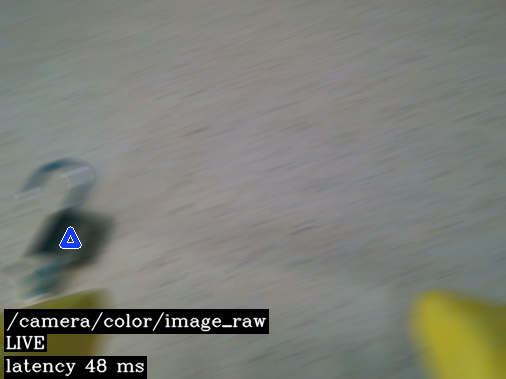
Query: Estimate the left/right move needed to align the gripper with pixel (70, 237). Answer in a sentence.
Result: The lateral move that lines the hand up with pixel (70, 237) is 10.5 cm left.
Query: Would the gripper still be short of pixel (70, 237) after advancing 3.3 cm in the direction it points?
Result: yes
